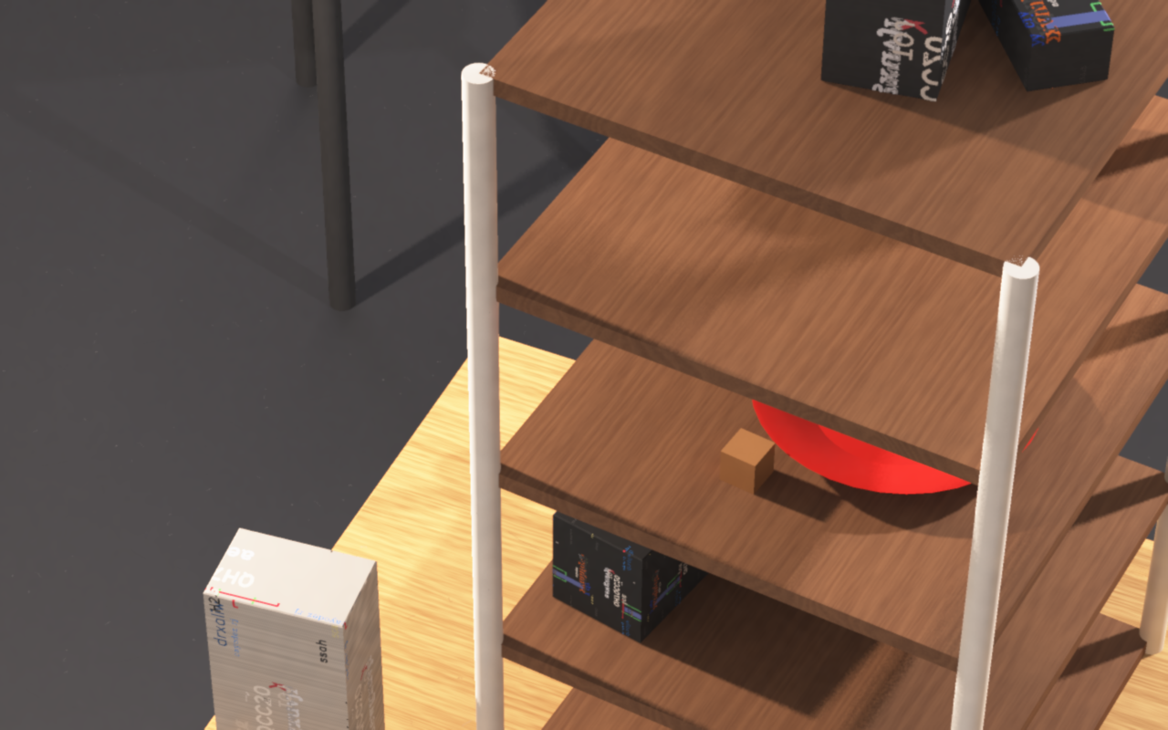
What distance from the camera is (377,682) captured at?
2275 mm

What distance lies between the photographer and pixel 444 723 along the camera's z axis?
7.673 feet

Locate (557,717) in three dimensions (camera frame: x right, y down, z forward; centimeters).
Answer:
(-1.7, 23.1, 232.8)

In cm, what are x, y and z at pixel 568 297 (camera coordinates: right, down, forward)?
(-0.8, -3.7, 197.1)

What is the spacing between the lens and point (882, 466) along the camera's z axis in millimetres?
2075

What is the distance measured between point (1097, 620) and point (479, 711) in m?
0.450

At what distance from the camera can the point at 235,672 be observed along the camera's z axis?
7.323ft

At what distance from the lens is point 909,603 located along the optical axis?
6.571 ft

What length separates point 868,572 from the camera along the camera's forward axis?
2.020 metres

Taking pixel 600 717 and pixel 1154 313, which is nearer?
pixel 1154 313

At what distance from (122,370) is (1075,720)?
1.554 m

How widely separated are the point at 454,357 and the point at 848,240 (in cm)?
168.0

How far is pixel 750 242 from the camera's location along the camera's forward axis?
2.007 meters

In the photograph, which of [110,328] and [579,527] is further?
[110,328]

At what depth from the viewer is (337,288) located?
3694 mm

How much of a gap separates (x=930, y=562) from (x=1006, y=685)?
0.163m

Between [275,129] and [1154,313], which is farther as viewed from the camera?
[275,129]

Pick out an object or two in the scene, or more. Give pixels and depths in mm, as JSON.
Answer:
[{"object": "cube", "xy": [746, 461], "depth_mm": 2053}]
